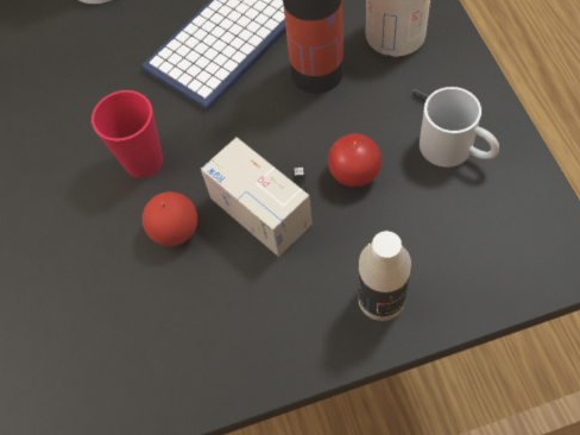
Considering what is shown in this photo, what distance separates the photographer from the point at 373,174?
0.934 metres

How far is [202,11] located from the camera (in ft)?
3.663

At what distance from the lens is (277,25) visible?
1.091m

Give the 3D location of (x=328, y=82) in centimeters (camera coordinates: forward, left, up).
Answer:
(102.9, -5.5, 19.1)

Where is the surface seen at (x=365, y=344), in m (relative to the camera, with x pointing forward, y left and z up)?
(0.871, -0.090, -0.151)

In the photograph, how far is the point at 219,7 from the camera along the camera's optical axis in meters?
1.113

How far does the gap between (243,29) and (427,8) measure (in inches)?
10.81

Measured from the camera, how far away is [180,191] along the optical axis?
987 mm

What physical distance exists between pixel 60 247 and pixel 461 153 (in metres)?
0.540

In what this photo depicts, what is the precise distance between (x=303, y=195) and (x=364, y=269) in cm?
13.7

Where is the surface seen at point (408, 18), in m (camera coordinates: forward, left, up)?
(0.991, -0.161, 0.271)

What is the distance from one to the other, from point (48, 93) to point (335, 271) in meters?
0.514

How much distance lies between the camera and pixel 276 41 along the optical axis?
109.3cm

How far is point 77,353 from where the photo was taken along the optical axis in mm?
893

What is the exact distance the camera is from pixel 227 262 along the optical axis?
93.4 cm

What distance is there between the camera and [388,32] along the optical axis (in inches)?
40.10
